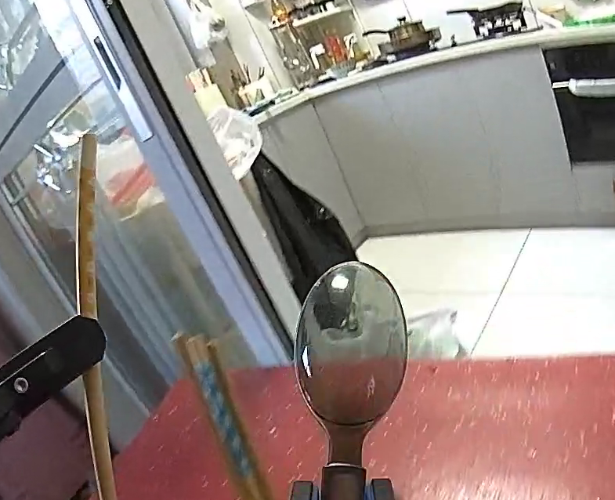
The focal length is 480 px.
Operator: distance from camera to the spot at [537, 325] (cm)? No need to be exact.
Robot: 130 cm
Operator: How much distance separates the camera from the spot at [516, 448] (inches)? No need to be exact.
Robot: 14 in
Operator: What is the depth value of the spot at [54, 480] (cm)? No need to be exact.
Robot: 128 cm
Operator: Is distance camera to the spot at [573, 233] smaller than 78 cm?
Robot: no
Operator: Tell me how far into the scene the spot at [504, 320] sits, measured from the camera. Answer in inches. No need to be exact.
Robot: 55 in
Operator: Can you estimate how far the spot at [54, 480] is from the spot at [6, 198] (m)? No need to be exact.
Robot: 0.92 m
